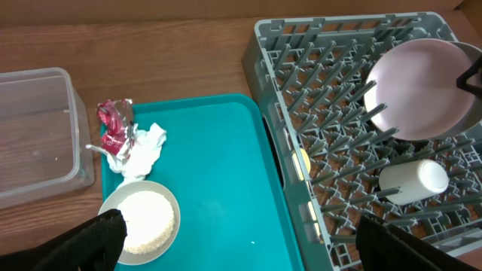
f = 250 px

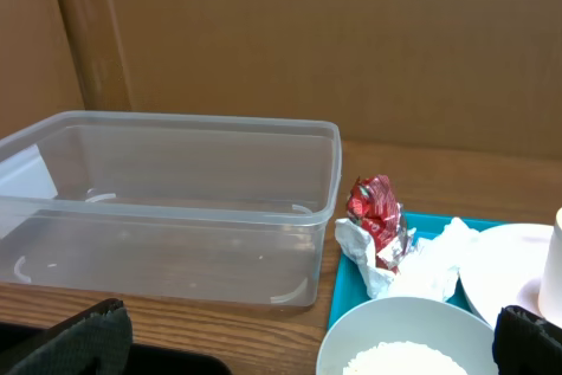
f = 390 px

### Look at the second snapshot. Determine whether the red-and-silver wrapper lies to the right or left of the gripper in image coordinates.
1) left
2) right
2

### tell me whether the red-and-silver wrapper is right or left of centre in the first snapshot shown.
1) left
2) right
1

